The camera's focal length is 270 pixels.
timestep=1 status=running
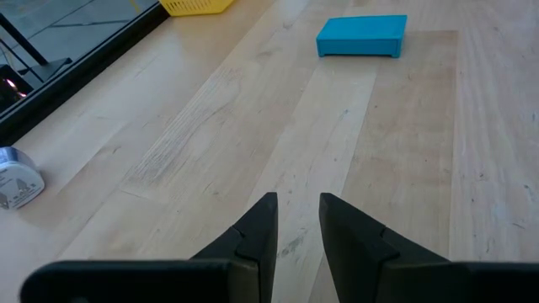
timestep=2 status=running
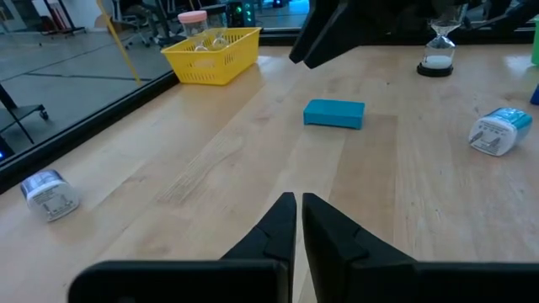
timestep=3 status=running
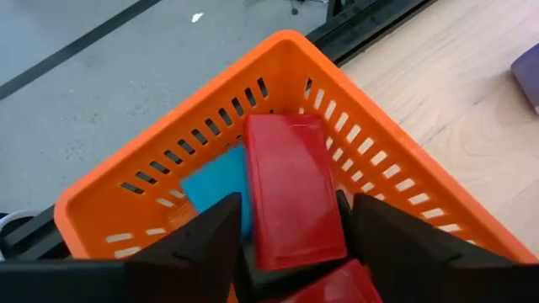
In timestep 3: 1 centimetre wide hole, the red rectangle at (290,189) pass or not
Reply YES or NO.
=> NO
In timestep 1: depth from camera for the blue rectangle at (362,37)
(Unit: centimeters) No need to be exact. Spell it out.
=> twenty centimetres
